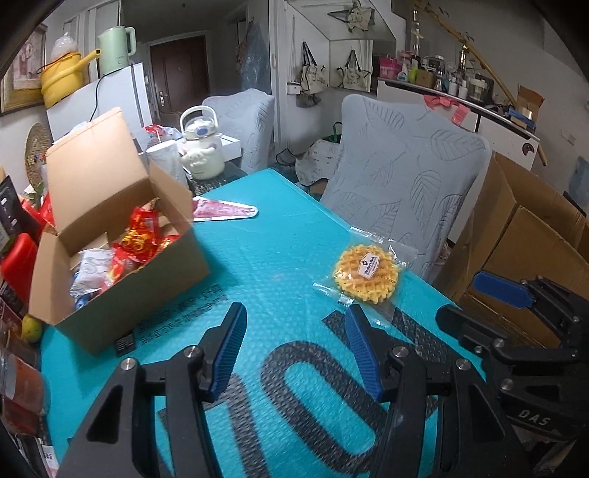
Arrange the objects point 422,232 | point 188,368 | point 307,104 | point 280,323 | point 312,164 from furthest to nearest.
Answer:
point 307,104
point 312,164
point 422,232
point 280,323
point 188,368

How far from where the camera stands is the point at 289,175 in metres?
1.679

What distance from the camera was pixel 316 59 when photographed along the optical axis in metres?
1.545

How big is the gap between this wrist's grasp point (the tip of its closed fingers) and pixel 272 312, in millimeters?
143

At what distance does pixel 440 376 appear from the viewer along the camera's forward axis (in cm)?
6.2

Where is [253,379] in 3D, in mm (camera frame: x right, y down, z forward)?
(-42, 136, 205)

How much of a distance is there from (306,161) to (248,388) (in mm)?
1679

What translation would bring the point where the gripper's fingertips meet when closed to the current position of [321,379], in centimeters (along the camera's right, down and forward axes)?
(2.9, 10.0, 7.4)

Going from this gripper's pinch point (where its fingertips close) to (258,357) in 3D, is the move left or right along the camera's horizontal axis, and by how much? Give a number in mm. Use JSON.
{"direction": "left", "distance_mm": 37}

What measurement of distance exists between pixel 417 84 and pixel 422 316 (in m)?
1.561

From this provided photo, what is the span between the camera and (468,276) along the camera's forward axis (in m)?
0.488

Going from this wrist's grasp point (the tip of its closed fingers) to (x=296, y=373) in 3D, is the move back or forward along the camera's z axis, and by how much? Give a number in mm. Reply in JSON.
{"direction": "forward", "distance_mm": 80}

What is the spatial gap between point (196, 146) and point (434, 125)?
0.607 meters

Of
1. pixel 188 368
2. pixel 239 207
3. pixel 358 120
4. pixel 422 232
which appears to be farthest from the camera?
pixel 358 120

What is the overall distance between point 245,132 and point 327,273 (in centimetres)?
53.8

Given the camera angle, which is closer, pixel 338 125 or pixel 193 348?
pixel 193 348

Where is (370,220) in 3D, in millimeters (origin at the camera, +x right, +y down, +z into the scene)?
(214, -81, 601)

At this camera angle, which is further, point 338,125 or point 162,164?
point 338,125

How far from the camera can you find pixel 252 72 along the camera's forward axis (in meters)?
1.583

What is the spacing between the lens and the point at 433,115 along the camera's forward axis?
17.58 inches

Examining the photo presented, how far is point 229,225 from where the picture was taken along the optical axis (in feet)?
1.263

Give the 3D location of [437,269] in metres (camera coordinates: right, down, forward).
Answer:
(0.834, 0.116, 1.112)

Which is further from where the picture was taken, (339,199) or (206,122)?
(339,199)

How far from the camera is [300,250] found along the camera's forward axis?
0.337m

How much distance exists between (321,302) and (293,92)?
6.534ft

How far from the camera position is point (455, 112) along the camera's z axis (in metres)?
0.829

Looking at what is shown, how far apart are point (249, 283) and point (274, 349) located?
0.324 feet
